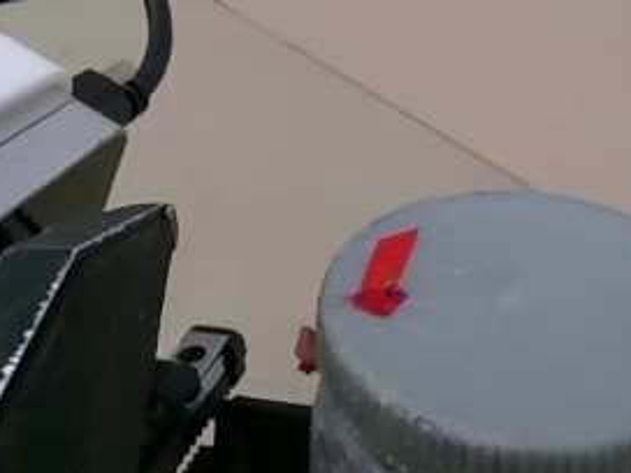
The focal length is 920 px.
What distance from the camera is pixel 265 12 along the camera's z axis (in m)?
0.614

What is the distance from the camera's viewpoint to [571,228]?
0.103 metres

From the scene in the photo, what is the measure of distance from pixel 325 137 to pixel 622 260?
1.228 ft

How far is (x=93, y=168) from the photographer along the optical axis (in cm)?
14.5

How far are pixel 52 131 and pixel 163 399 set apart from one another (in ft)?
0.188

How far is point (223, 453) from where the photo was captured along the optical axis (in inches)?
7.27

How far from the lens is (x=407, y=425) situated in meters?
0.085

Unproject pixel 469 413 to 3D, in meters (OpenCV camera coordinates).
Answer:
(0.014, 0.016, 0.084)

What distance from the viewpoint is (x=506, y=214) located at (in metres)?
0.102

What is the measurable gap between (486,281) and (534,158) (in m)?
0.366

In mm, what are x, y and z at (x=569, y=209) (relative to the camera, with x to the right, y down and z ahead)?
(30, -3, 106)

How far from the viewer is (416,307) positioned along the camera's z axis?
95mm

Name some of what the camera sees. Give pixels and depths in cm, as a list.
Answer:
- lid (530, 339): 9.0 cm

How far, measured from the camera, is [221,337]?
190 millimetres

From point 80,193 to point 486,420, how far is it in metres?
0.083
